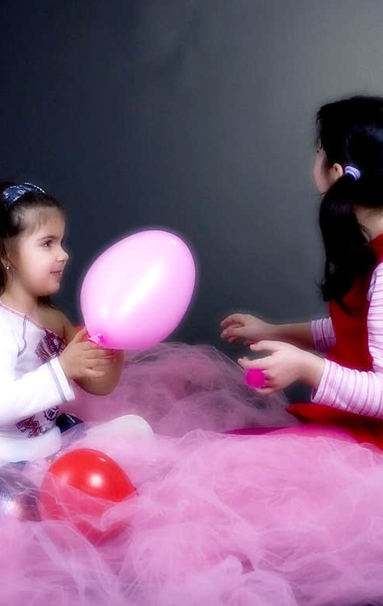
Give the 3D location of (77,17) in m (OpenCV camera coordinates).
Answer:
(-0.37, -0.94, 3.30)

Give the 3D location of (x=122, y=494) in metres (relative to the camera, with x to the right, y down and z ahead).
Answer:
(-0.12, 0.32, 1.72)

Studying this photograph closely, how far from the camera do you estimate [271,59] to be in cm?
336

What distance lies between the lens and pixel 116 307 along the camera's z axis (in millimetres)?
1867

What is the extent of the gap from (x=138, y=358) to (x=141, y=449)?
81 cm

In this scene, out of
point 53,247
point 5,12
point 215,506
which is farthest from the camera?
point 5,12

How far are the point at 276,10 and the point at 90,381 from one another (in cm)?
170

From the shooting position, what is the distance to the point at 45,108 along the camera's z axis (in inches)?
130

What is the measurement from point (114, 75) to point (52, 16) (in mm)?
280

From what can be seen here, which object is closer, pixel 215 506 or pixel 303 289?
pixel 215 506

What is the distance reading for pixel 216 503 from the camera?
5.53 ft

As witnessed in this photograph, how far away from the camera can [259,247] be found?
3.39 metres

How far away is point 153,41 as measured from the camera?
3322mm

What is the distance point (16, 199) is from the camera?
2.08 meters

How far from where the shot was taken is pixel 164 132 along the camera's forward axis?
335cm

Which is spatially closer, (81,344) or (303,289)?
(81,344)

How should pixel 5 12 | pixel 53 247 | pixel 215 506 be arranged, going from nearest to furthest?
pixel 215 506, pixel 53 247, pixel 5 12

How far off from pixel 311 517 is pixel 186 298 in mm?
510

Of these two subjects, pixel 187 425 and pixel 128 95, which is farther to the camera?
pixel 128 95

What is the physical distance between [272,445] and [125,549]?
1.23 feet

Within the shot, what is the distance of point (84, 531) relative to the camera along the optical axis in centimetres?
167

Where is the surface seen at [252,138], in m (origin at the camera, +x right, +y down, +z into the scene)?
(0.20, -0.55, 3.38)

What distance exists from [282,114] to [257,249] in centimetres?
46
